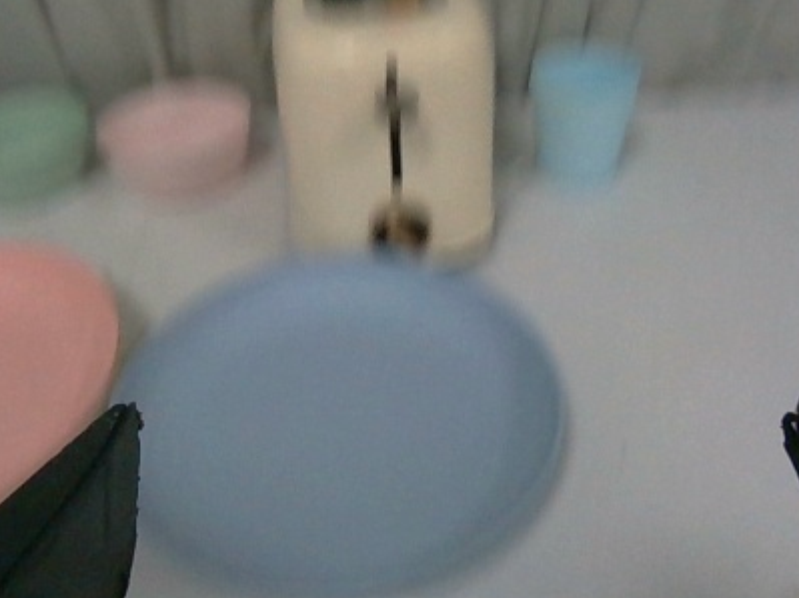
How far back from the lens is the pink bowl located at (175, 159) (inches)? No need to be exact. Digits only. 23
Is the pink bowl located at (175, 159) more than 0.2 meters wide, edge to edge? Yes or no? no
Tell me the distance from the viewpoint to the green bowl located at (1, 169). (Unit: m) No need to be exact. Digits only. 0.57
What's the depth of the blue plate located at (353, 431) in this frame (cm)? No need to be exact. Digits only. 41
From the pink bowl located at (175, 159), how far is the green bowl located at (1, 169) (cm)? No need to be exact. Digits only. 13
